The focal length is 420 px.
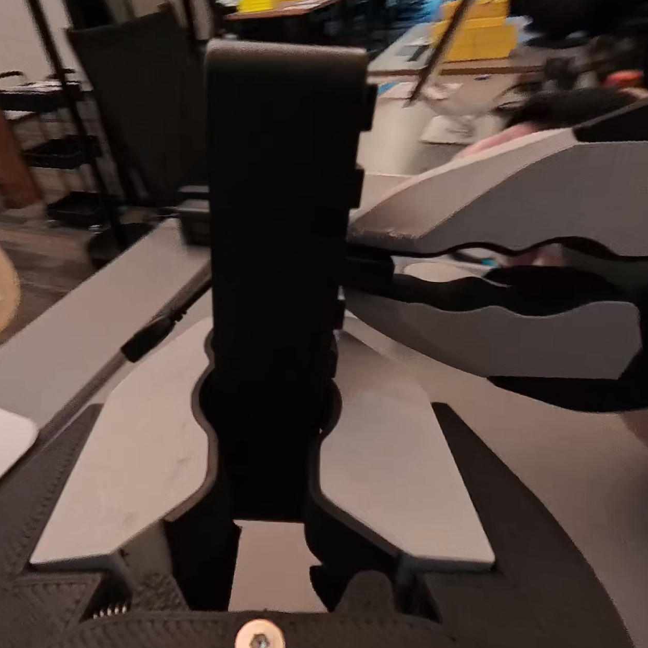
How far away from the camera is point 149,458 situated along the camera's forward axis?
74 mm

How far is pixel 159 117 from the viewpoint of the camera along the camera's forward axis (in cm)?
93.3

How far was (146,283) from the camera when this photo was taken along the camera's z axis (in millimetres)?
594

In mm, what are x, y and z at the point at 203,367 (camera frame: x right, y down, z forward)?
(-31, 11, 101)

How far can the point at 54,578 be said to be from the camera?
54mm

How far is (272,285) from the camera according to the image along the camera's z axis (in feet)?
0.251

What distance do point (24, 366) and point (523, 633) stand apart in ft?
1.819

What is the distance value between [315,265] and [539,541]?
0.057 m

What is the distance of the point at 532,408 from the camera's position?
0.422m

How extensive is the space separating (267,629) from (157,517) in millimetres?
26

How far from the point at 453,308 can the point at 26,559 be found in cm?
10.8

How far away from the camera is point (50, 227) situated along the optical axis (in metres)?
2.343

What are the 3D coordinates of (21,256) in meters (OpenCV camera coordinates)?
(-1.641, -0.365, 2.090)

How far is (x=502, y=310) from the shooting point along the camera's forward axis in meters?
0.120

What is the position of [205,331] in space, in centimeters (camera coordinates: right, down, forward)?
(-3.5, 0.2, 11.5)

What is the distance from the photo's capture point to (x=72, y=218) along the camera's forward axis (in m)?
2.227
